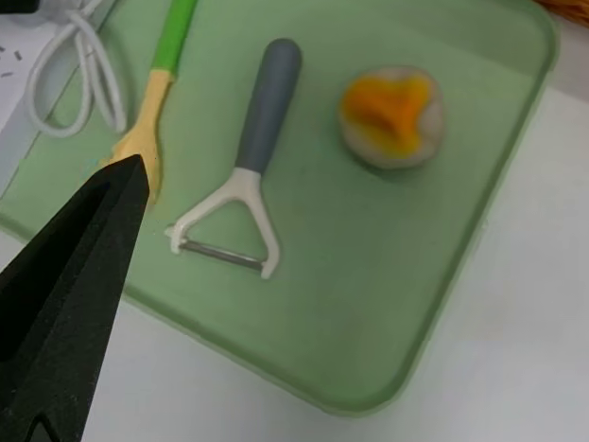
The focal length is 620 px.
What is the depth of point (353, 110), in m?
0.340
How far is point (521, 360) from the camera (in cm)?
33.1
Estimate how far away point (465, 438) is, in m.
0.324
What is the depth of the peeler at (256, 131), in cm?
37.1
